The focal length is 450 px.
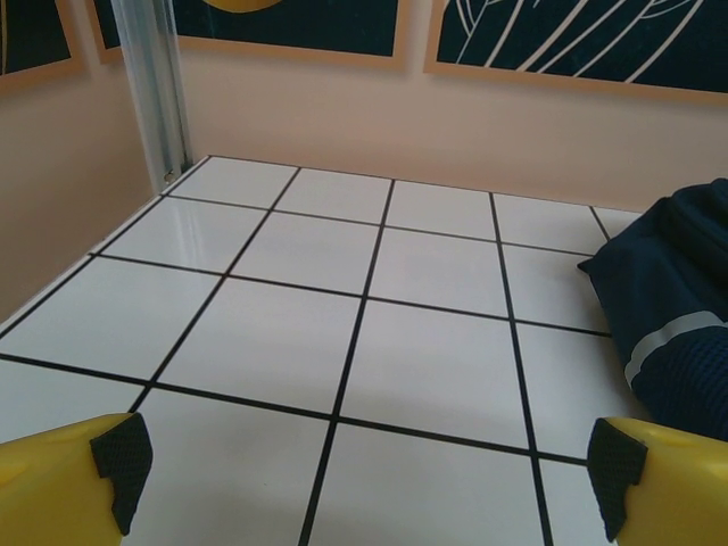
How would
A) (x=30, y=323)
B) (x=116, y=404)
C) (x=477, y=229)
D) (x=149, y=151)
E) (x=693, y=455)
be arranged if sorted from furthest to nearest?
(x=149, y=151)
(x=477, y=229)
(x=30, y=323)
(x=116, y=404)
(x=693, y=455)

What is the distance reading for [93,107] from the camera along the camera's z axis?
381 mm

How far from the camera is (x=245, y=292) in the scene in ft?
1.001

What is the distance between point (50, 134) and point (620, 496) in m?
0.409

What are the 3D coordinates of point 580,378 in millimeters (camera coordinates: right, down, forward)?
(128, 60, 262)

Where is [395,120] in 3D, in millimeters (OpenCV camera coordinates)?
(34, -157, 454)

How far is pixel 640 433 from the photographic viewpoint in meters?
0.080

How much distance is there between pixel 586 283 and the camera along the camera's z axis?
1.115 feet

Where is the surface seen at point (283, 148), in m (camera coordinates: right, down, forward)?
(-0.084, -0.137, 0.485)

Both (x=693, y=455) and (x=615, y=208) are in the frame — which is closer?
(x=693, y=455)

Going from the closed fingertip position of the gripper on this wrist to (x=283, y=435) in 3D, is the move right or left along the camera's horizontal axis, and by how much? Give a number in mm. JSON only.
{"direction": "left", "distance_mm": 40}

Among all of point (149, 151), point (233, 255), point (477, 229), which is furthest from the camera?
point (149, 151)

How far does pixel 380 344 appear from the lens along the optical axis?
0.275 meters

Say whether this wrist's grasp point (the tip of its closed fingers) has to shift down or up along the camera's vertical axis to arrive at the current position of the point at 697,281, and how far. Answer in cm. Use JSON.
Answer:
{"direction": "up", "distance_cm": 3.1}

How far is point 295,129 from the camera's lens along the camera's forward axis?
0.473 metres

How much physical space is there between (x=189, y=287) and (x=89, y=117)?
19.4cm

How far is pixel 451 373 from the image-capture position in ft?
0.848

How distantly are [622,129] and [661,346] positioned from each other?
29.1 cm

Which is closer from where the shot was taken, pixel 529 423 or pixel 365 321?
pixel 529 423

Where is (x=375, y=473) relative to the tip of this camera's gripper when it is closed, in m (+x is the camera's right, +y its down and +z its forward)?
(0.005, 0.057, 0.113)

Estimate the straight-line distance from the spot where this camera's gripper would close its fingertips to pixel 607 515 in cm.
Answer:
5.0

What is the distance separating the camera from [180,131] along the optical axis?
0.483 metres

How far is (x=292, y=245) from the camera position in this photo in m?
0.358

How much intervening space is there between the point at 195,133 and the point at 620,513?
1.668 feet

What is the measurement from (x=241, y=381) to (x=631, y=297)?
0.741ft

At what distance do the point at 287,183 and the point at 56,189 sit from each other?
0.635 feet

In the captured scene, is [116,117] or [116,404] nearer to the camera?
[116,404]
